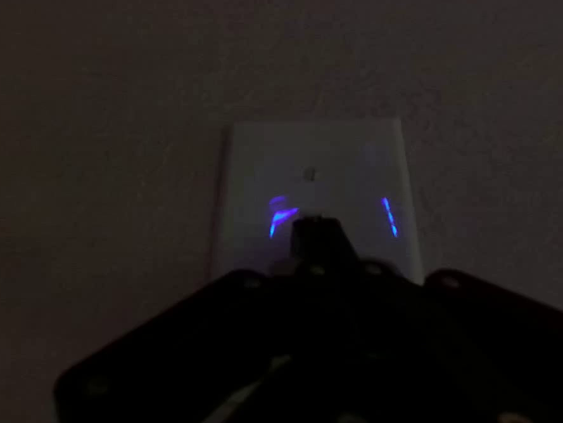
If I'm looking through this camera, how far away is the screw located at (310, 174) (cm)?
I'd say 21.1 cm.
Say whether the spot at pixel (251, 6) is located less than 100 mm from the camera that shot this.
Nope
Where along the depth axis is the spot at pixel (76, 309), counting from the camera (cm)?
Somewhere near 18.5 cm.
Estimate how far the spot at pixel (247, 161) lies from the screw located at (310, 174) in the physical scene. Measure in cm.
It's about 3.0 cm.
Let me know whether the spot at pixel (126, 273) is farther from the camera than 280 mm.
Nope
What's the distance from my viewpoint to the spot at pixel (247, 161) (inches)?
Estimated at 8.5 in.
